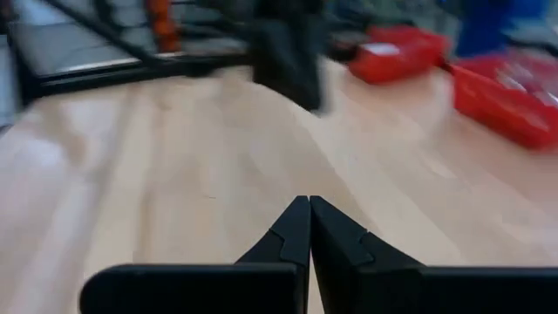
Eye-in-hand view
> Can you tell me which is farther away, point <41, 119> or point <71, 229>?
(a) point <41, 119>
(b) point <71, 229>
(a)
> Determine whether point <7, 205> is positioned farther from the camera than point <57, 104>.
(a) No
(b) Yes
(a)
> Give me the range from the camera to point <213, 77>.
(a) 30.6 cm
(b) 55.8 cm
(b)
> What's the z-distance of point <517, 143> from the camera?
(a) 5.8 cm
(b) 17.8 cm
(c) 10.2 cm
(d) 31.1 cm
(d)
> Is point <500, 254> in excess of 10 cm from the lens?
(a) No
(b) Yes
(b)
